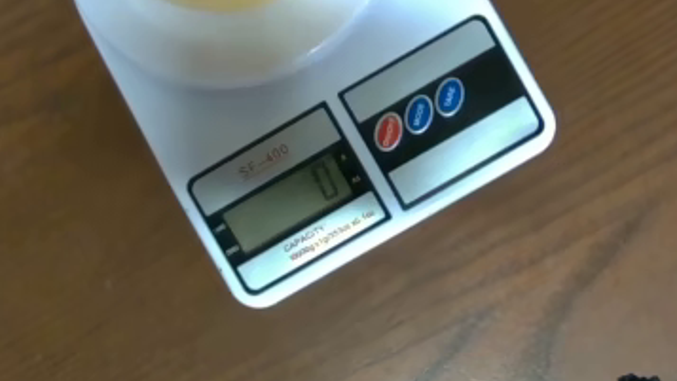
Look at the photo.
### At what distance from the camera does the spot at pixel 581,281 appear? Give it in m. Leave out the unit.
0.261

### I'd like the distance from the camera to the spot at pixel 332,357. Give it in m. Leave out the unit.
0.265

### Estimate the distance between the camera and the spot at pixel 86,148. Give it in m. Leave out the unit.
0.282

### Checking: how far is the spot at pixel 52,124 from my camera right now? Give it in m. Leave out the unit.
0.284

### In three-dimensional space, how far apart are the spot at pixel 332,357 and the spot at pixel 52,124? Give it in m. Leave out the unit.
0.168

